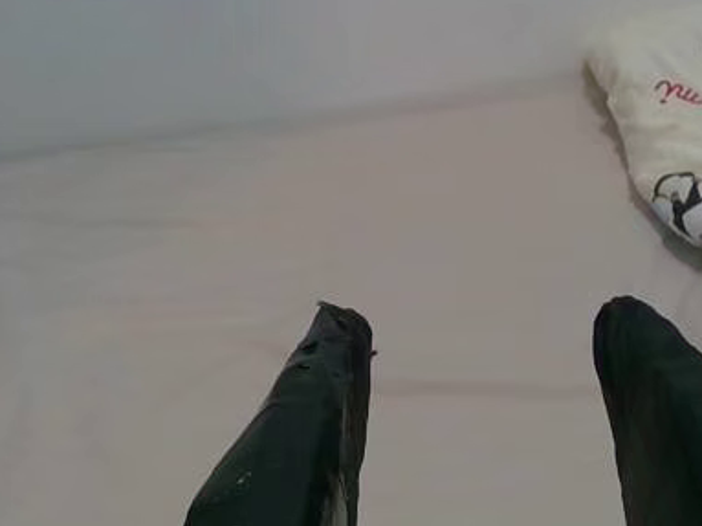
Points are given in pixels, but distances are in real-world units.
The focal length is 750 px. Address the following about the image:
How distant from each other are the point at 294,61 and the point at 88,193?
299 mm

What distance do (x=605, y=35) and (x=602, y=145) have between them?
151 millimetres

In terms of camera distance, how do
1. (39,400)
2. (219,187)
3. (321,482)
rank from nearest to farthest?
(321,482)
(39,400)
(219,187)

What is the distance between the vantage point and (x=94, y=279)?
0.820 m

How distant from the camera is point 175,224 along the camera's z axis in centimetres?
86.0

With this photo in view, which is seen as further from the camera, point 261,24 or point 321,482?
point 261,24

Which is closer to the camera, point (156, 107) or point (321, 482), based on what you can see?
point (321, 482)

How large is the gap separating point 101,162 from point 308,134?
27.1cm

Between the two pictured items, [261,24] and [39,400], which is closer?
[39,400]

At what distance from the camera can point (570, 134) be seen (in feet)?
2.802

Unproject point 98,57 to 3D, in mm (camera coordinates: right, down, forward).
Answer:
(-313, -256, 958)

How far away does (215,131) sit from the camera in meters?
1.002

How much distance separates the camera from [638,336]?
0.298 ft

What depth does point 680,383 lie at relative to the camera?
0.257 feet

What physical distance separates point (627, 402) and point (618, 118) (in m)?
0.766

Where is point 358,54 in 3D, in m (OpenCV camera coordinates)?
(0.010, -0.262, 0.943)

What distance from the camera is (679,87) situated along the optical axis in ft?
2.481

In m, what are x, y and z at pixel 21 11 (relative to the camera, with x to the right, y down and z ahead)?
(-0.395, -0.302, 0.930)

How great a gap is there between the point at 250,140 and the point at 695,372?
921 mm

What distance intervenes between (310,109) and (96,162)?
28.4 cm

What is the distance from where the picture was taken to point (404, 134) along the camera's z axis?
3.016 ft

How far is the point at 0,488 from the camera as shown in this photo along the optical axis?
605 millimetres

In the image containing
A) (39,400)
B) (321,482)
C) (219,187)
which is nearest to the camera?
(321,482)
